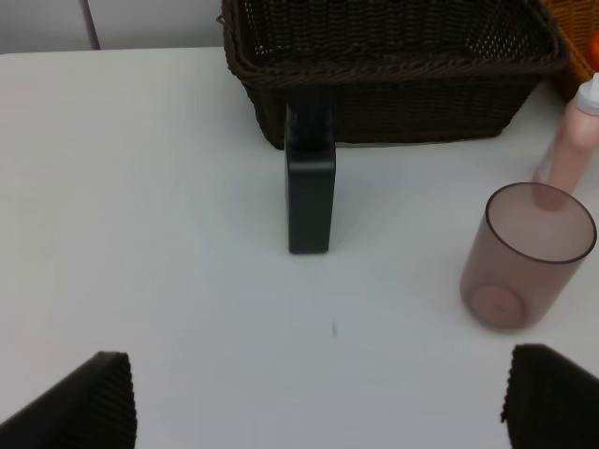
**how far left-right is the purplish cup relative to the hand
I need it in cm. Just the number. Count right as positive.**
13.4

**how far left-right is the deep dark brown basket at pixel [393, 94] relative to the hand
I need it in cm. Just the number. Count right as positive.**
7.4

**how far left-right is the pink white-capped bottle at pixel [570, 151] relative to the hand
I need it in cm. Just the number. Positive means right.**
20.8

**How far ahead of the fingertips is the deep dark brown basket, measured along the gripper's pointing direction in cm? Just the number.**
38.9

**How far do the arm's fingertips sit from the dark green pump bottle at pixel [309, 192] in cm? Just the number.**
28.4

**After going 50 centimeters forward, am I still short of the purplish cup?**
No

